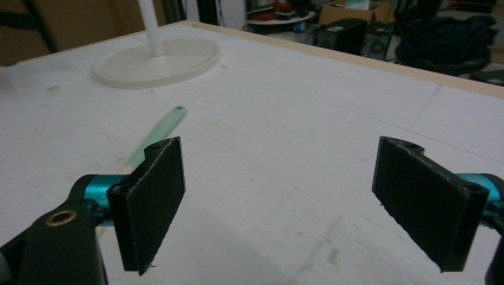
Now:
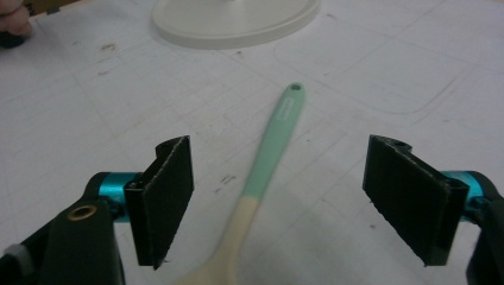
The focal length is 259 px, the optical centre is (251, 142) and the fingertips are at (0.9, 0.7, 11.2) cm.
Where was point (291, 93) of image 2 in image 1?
[174, 111]
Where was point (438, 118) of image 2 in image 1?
[262, 121]
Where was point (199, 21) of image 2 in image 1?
[127, 70]
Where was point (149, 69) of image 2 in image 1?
[82, 102]
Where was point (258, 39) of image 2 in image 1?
[167, 81]
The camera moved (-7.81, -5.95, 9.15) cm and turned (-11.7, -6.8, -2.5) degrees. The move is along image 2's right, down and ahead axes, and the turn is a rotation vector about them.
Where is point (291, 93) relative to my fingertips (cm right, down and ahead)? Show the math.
Same point in image 1: (174, 111)
Lens distortion: small
Without the rotation = (174, 111) rotated by (11.7, 6.8, 2.5) degrees = (206, 54)
Parallax in x = 206 - 291 = -85 px
Pixels from centre = 206 - 251 = -45 px
Depth = (focal length × move right - pixels from centre × move ahead) / parallax = (259 × (-7.81) - (-45) × 9.15) / (-85) = (-2022.79 - (-411.75)) / (-85) = -1611.04 / (-85) = 19.0 cm
Right of the camera = (x - centre x) × depth / focal length = (291 - 251) × 19.0 / 259 = 2.9 cm
Down from the camera = (y - centre y) × depth / focal length = (93 - 142) × 19.0 / 259 = -3.6 cm
From the fingertips = (right, down, depth) - fingertips = (2.9, -3.6, 19.0) - (0.9, 0.7, 11.2) = (2.0, -4.3, 7.8) cm
Would the fingertips close on that exact spot? no
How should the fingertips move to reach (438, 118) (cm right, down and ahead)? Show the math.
Same point in image 1: (262, 121)
Lens distortion: small
Without the rotation = (262, 121) rotated by (11.7, 6.8, 2.5) degrees = (296, 67)
Parallax in x = 296 - 438 = -142 px
Pixels from centre = 296 - 251 = 45 px
Depth = (focal length × move right - pixels from centre × move ahead) / parallax = (259 × (-7.81) - 45 × 9.15) / (-142) = (-2022.79 - 411.75) / (-142) = -2434.54 / (-142) = 17.1 cm
Right of the camera = (x - centre x) × depth / focal length = (438 - 251) × 17.1 / 259 = 12.3 cm
Down from the camera = (y - centre y) × depth / focal length = (118 - 142) × 17.1 / 259 = -1.6 cm
From the fingertips = (right, down, depth) - fingertips = (12.3, -1.6, 17.1) - (0.9, 0.7, 11.2) = (11.4, -2.3, 5.9) cm
Would the fingertips close on that exact spot? no
